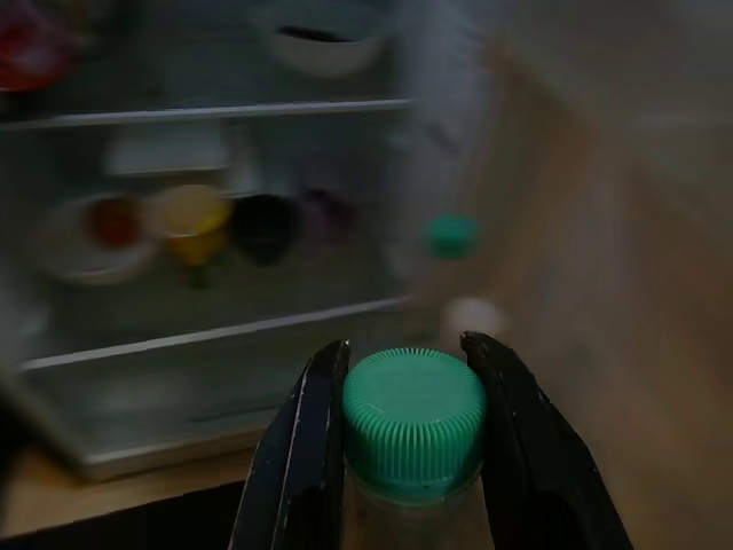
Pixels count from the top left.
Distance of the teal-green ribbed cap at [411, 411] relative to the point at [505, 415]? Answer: 1.6 centimeters
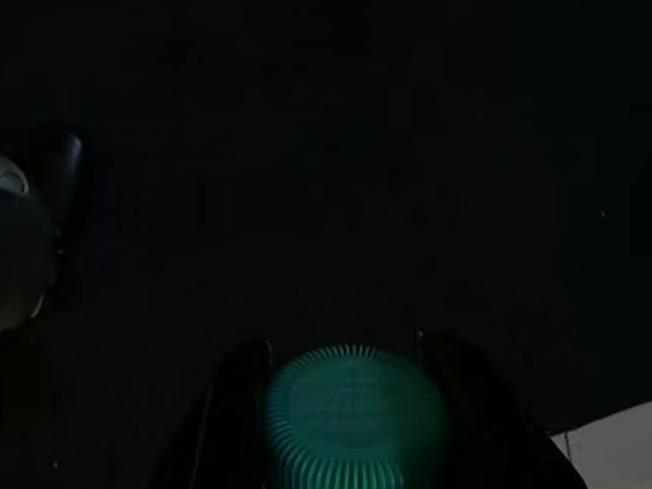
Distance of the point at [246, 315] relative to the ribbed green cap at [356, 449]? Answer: 57.2 centimeters
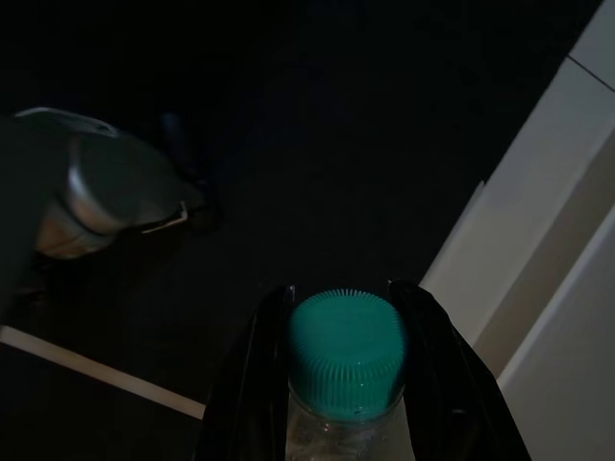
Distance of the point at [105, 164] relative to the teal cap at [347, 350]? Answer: 26.8 centimeters
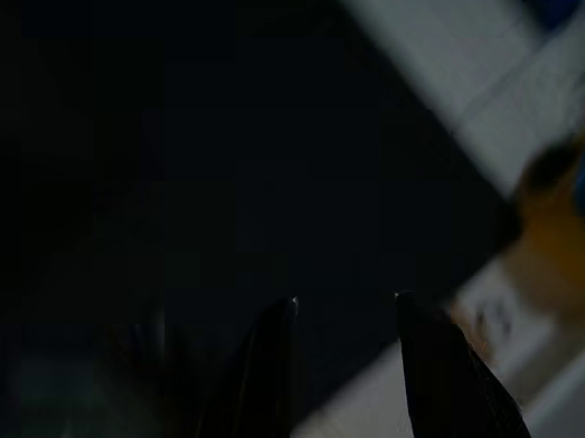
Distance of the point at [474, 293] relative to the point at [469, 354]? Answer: 63.9 centimeters
